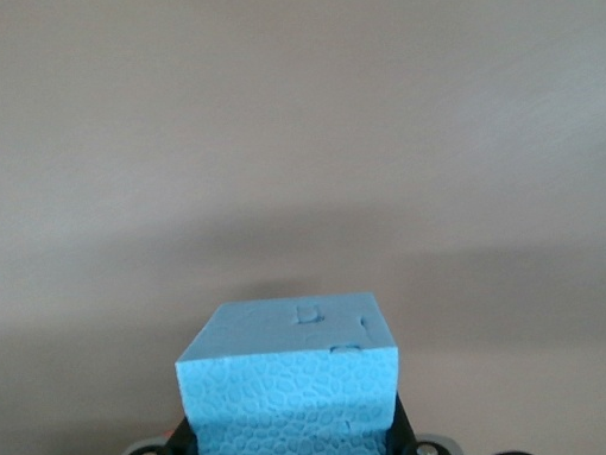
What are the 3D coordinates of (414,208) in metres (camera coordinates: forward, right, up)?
(0.271, 0.066, 0.011)

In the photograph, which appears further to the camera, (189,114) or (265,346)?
(189,114)

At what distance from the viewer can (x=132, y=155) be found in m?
0.306

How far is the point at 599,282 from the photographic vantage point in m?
0.254

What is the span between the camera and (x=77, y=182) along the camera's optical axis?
1.034 ft

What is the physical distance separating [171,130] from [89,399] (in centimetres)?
19.9

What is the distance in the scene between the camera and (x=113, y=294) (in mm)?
317

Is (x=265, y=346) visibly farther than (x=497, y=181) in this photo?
No

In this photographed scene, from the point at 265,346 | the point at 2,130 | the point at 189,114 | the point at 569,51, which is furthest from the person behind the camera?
the point at 2,130

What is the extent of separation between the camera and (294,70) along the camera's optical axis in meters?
0.279

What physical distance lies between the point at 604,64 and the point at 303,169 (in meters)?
0.177

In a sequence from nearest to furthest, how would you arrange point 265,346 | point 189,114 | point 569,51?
point 265,346
point 569,51
point 189,114

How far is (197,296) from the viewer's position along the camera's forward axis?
12.02 inches

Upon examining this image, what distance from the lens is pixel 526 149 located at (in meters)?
0.255

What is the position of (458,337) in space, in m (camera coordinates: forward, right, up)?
(0.273, 0.095, -0.067)

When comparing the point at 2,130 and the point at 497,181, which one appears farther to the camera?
the point at 2,130

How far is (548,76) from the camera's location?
0.250 m

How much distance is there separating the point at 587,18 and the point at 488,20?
0.170 feet

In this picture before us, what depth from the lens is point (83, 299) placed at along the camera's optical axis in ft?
1.058

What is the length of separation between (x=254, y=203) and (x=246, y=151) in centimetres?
3.3

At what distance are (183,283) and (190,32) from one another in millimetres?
158

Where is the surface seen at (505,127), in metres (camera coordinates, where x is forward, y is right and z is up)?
(0.257, 0.116, 0.057)

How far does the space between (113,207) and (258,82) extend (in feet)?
0.415
